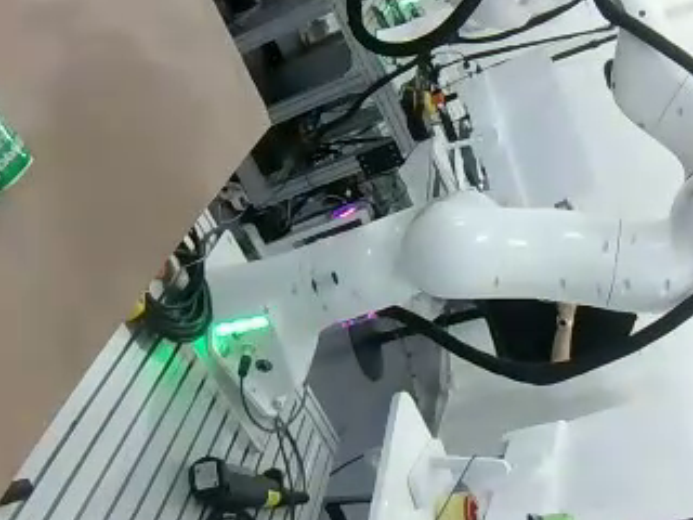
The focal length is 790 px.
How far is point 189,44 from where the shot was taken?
3.270 ft

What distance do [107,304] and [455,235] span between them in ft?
1.335

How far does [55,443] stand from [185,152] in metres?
0.368

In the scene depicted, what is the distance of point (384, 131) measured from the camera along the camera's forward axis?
2.635 m

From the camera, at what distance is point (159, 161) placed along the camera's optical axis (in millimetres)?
834

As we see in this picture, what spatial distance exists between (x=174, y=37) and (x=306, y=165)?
1.792 m

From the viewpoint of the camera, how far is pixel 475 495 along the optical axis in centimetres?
128.8

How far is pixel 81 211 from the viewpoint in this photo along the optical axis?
2.253 feet

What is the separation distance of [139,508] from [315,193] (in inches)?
81.57

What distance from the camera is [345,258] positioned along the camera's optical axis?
3.168ft

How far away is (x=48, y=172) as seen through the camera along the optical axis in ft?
2.145

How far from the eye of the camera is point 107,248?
2.284ft

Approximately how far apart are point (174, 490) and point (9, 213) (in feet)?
1.266

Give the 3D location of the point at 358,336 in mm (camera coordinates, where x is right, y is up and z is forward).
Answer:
(53, -326, 3334)

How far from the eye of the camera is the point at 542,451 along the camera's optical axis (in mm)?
1345

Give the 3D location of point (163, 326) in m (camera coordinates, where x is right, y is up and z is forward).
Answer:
(-0.210, -0.075, 0.883)

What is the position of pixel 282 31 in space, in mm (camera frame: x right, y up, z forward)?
(-212, 795, 2646)
